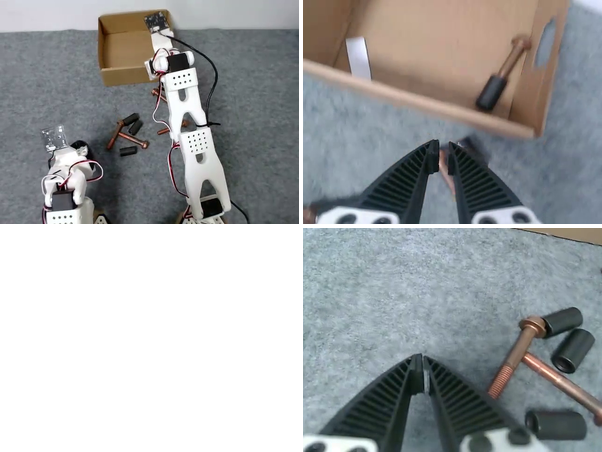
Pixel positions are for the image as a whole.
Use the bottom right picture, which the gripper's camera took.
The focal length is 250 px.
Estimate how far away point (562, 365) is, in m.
0.19
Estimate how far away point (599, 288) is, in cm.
24.0
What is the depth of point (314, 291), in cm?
19.0
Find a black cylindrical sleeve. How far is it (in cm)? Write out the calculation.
Location: (572, 350)
Edges: (559, 369), (586, 330)
Size in pixels = √((586 - 559)² + (369 - 330)²) = 47 px
Physical size ≈ 3.7 cm
Distance = focal length · physical size / size in pixels = 250 · 3.7 / 47 = 19.7 cm
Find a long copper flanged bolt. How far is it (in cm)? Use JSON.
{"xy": [512, 360], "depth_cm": 18.1}
